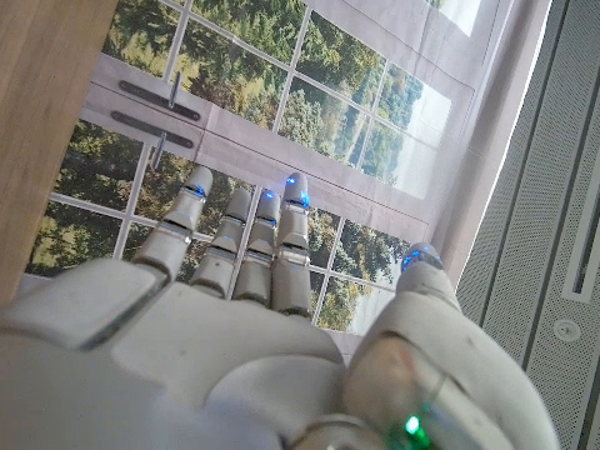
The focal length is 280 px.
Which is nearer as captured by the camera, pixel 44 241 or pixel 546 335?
pixel 44 241

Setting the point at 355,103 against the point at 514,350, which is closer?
the point at 355,103

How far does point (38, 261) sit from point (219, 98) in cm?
37.0

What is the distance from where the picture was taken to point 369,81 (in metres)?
0.61

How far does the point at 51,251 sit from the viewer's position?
16.34 inches

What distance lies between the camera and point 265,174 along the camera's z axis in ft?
1.76

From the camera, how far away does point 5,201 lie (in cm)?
30.7

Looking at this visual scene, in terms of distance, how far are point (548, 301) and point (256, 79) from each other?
1285 millimetres

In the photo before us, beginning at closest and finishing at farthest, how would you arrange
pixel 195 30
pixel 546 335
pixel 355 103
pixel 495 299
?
pixel 195 30
pixel 355 103
pixel 546 335
pixel 495 299

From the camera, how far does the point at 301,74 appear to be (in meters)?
0.55

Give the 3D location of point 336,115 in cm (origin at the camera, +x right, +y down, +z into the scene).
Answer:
(7.5, -20.6, 58.3)

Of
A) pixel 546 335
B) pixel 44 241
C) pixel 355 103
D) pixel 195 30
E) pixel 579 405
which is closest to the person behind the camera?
pixel 44 241

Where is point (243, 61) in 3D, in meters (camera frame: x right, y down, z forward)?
(-0.103, -0.270, 0.510)

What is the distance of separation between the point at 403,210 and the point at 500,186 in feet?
3.34

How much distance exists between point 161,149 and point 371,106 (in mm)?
427

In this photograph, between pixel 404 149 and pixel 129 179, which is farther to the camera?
pixel 404 149

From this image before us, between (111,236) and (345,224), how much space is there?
0.44 meters

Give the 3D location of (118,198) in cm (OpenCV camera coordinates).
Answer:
(-29.4, -4.0, 44.6)

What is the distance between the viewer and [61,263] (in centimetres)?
42.1

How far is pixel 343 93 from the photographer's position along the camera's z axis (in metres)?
0.58

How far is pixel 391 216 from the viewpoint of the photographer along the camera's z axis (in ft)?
2.15

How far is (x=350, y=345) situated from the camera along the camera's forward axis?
643 mm

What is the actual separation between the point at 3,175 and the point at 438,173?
764 mm
